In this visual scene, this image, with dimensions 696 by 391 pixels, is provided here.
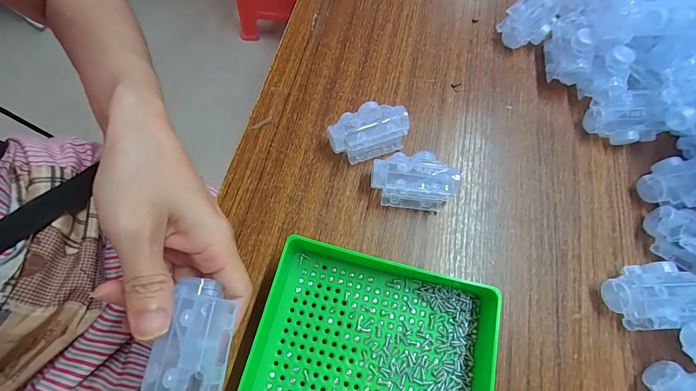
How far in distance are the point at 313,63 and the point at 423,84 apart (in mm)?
114

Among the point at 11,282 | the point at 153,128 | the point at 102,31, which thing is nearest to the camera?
the point at 153,128

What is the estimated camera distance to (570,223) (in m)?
0.265

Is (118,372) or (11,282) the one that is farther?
(118,372)

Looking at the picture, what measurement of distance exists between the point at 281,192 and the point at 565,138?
269mm

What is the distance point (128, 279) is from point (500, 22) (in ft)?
1.290

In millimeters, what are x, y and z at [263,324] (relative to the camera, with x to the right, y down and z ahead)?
(-61, 92, 225)

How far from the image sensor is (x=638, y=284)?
0.741 ft

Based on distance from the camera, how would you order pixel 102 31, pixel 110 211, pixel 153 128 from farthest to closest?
pixel 102 31
pixel 153 128
pixel 110 211

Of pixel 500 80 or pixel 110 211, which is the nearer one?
pixel 110 211

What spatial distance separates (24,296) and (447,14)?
49.4 centimetres

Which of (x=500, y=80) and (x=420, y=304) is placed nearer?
(x=420, y=304)

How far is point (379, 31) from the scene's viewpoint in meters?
0.340

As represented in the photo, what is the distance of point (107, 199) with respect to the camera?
6.08 inches

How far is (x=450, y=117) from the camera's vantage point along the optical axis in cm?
30.1

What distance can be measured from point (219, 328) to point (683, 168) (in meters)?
0.374

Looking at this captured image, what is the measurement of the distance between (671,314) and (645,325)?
0.021 meters

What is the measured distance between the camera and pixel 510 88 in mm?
314

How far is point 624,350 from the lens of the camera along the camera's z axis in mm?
232

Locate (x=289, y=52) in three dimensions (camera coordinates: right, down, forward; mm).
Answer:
(-60, -147, 324)

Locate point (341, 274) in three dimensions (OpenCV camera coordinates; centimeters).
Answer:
(-0.5, 6.0, 23.8)

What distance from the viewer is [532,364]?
229 millimetres

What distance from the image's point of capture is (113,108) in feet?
0.564
